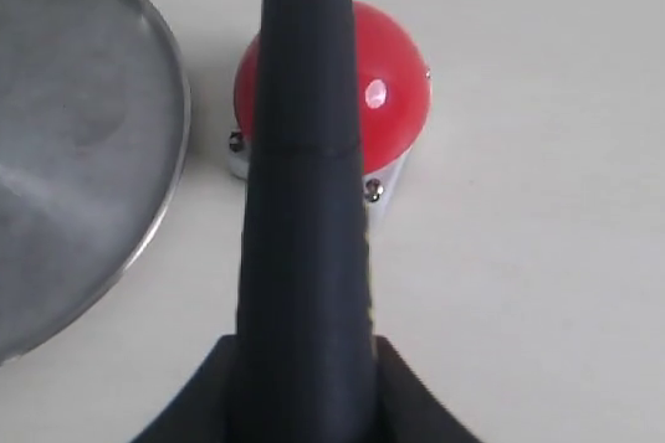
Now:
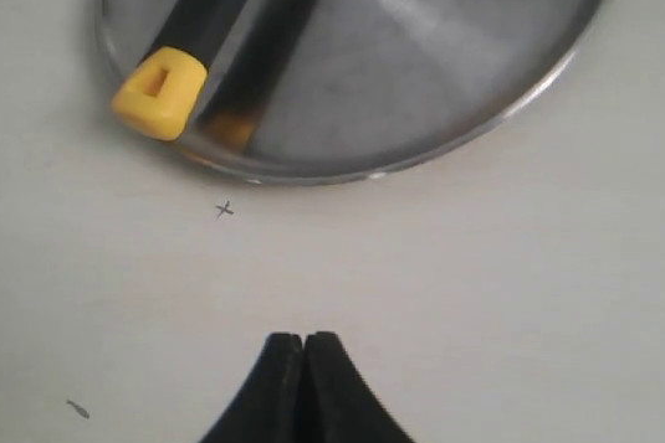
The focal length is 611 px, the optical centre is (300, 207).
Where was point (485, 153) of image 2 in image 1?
[63, 349]
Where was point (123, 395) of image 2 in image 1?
out of view
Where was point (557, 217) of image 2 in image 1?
[113, 412]
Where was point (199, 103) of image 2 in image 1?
out of view
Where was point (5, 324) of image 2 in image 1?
out of view
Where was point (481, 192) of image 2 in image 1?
[55, 389]
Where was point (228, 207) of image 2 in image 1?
out of view
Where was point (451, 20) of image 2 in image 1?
[51, 217]
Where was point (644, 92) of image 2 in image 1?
[194, 295]
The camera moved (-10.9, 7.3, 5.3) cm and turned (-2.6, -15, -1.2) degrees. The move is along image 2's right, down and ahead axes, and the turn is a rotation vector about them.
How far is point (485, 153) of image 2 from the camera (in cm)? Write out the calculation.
In image 1: (63, 349)
Lens distortion: small
Corrected for the turn = (63, 349) rotated by (2.6, 15, 1.2) degrees = (233, 309)
Parallax in x = 233 - 485 = -252 px
Pixels from centre = 233 - 300 = -67 px
Depth = (focal length * move right - pixels from centre * move ahead) / parallax = (611 * (-10.9) - (-67) * 5.3) / (-252) = (-6659.9 - (-355.1)) / (-252) = -6304.8 / (-252) = 25.0 cm
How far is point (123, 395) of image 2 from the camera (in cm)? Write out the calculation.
In image 1: out of view, so can't triangulate
Estimated depth ~ 26.3 cm
